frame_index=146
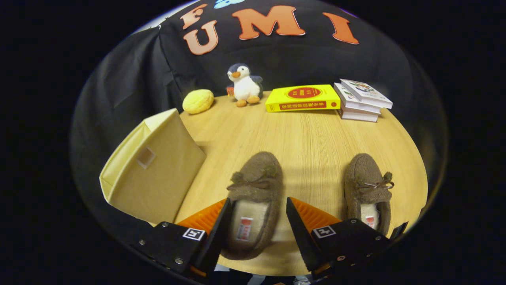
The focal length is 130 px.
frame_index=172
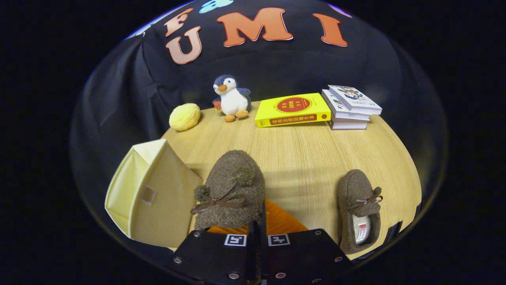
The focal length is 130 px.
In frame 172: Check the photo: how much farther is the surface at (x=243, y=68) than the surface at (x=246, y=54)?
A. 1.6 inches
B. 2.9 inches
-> B
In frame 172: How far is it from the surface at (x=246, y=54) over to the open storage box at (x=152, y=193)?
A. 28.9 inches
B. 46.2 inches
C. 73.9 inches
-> A
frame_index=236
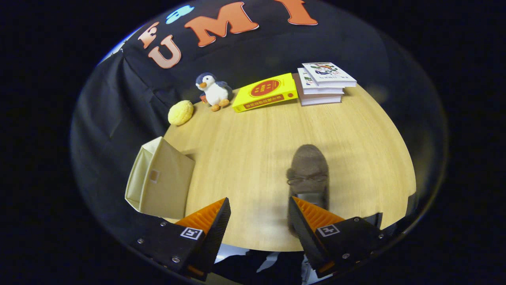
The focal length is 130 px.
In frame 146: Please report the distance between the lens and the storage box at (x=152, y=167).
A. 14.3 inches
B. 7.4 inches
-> B
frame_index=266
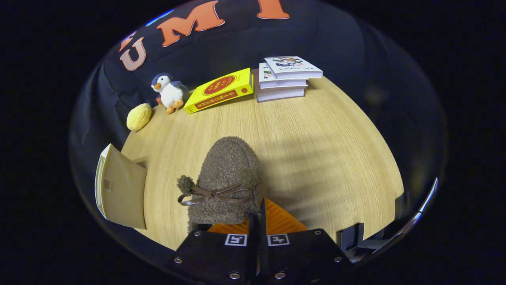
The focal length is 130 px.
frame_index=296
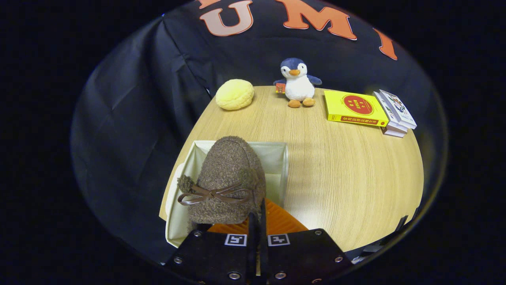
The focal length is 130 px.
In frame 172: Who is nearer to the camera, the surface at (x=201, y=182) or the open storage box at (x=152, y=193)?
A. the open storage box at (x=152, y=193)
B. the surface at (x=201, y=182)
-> A
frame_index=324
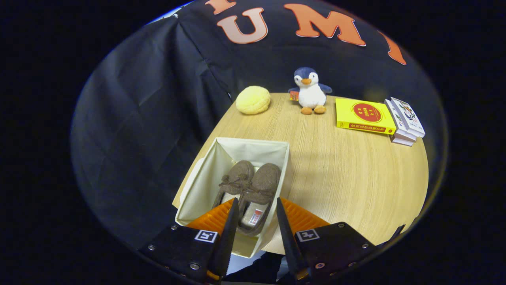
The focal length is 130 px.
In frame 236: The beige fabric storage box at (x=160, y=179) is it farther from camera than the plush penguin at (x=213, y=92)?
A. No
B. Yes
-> A
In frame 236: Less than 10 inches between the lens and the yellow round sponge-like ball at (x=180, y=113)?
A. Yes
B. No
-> B
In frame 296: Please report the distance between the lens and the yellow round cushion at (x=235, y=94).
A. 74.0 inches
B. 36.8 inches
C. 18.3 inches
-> C
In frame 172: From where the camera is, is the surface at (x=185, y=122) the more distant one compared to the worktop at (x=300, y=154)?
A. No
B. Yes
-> B
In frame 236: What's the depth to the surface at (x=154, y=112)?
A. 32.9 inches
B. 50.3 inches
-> A
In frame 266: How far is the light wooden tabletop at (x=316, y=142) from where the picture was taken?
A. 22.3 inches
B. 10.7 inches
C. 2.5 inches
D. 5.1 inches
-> B
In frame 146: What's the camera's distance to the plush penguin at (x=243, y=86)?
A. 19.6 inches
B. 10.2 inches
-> A
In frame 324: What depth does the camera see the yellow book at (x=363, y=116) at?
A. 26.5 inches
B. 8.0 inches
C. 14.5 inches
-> C
